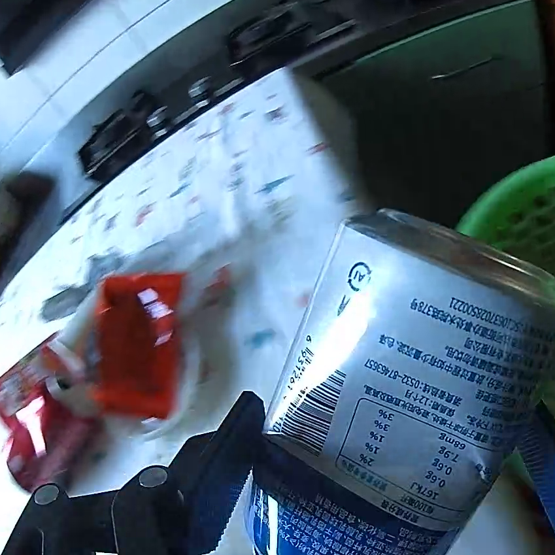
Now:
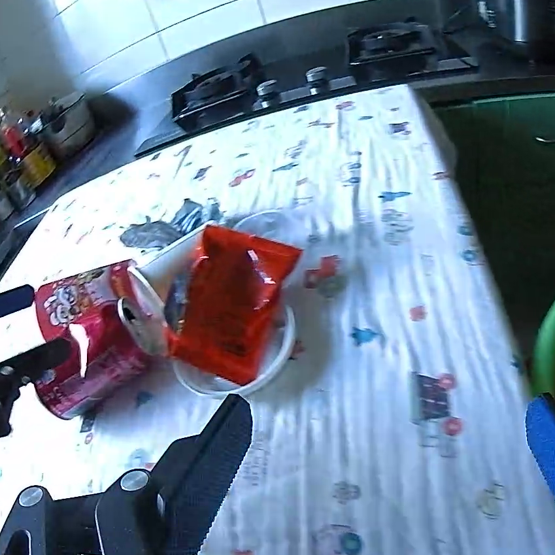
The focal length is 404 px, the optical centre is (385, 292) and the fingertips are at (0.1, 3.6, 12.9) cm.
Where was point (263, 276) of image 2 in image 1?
[157, 312]
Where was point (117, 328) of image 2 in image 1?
[53, 402]
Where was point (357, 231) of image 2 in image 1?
[246, 232]
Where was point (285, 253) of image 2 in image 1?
[169, 283]
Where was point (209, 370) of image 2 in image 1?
[136, 416]
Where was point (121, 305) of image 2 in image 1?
[54, 379]
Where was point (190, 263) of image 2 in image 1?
[96, 320]
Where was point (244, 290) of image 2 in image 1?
[146, 330]
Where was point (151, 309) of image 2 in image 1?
[80, 373]
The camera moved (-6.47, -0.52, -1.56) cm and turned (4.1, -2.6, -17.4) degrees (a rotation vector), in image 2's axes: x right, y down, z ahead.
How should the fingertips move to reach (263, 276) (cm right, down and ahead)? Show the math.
Match in image 1: (157, 312)
Lens distortion: too large to triangulate
Depth ≈ 28.7 cm
Right of the camera ≈ -9.0 cm
Down from the camera ≈ -1.1 cm
From the fingertips = (right, down, depth) - fingertips = (-9.0, -1.1, 28.7) - (0.1, 3.6, 12.9) = (-9.1, -4.7, 15.8) cm
Between the fingers? no
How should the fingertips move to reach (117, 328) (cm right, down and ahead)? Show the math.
Match in image 1: (53, 402)
Lens distortion: too large to triangulate
Depth ≈ 24.7 cm
Right of the camera ≈ -19.6 cm
Down from the camera ≈ 2.7 cm
From the fingertips = (right, down, depth) - fingertips = (-19.6, 2.7, 24.7) - (0.1, 3.6, 12.9) = (-19.7, -0.9, 11.8) cm
Between the fingers? no
